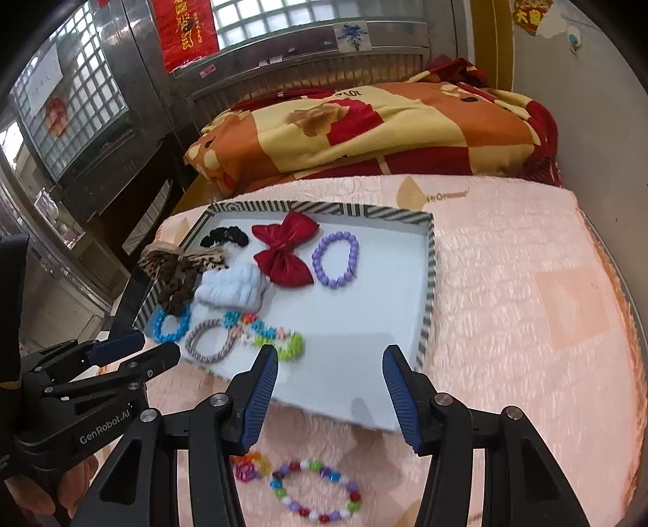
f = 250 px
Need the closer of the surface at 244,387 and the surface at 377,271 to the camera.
surface at 244,387
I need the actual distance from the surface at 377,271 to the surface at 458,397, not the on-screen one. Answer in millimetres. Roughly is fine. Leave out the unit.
153
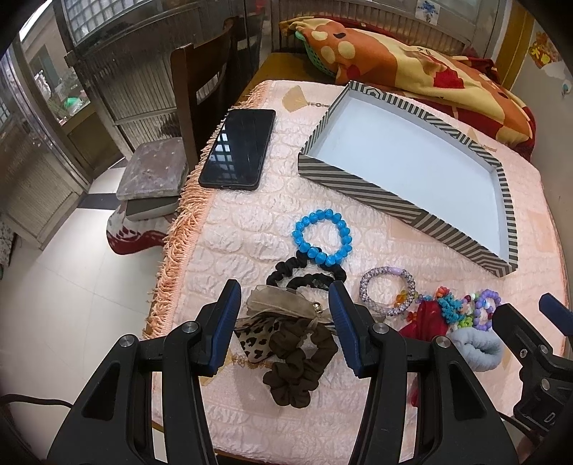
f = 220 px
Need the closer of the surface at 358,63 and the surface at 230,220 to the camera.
surface at 230,220
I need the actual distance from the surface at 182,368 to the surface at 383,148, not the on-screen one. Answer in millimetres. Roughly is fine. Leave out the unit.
328
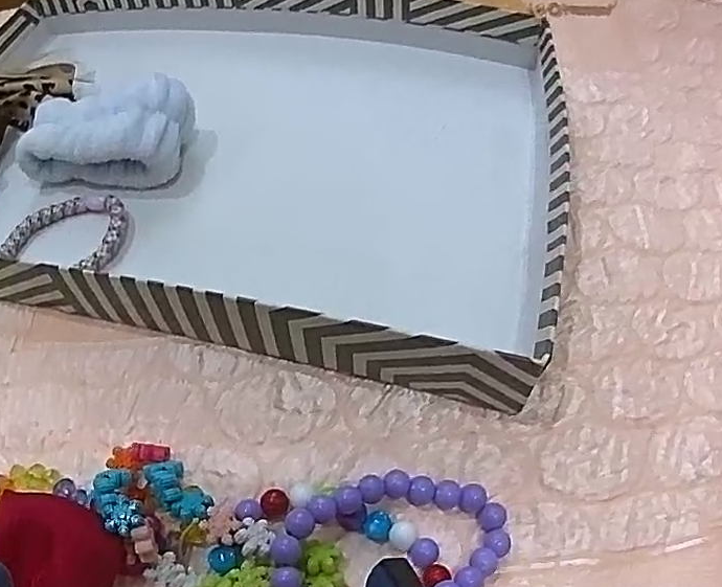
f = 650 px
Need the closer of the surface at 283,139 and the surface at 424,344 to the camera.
surface at 424,344
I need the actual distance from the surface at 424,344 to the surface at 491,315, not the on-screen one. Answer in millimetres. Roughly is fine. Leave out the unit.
57
